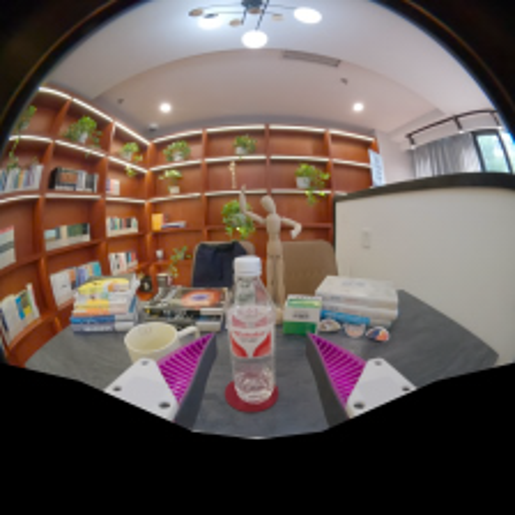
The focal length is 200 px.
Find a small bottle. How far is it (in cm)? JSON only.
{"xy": [251, 313], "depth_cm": 22.0}
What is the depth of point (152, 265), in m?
2.493
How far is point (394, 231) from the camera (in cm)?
70.2
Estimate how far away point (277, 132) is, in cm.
226.8
